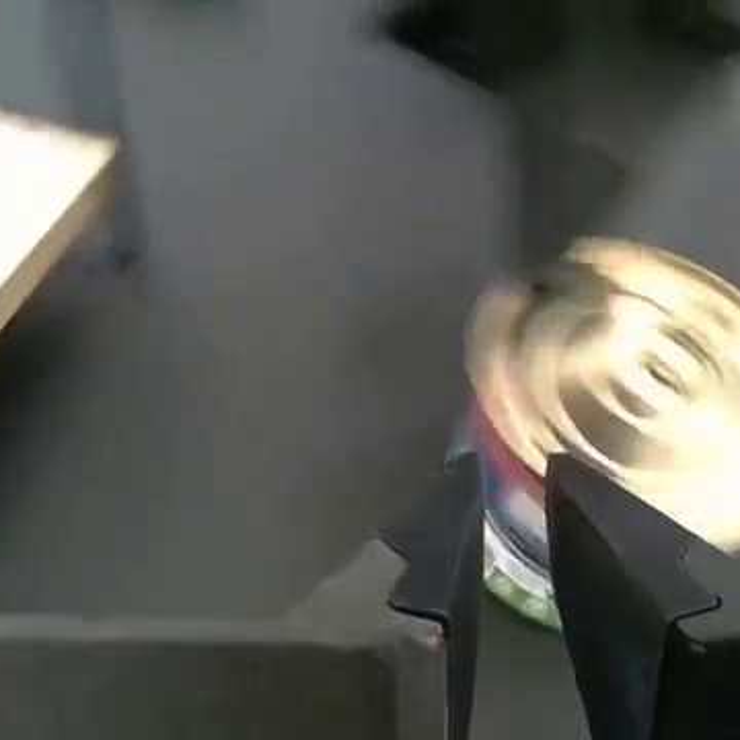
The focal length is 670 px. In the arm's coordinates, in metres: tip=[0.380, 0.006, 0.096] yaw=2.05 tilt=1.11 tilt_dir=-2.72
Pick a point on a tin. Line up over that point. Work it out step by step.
Tin: pixel (660, 391)
Spot straight below the gripper: (442, 695)
Error right in the image: about 0.044 m
Error up in the image: about 0.048 m
Image right, in the arm's axes = (cos(yaw), sin(yaw)) = (cos(2.05), sin(2.05)) = (-0.461, 0.887)
Image up, in the arm's axes = (-sin(yaw), cos(yaw)) = (-0.887, -0.461)
Move = error right * image right + error up * image up = 0.044 * (-0.461, 0.887) + 0.048 * (-0.887, -0.461) = (-0.063, 0.017) m
Goal = tip + move = (0.380, 0.006) + (-0.063, 0.017) = (0.317, 0.023) m
Length of the move = sqrt((-0.063)^2 + 0.017^2) = 0.065 m
Already lined up (within 0.02 m)? 0.065 >= 0.02, so no
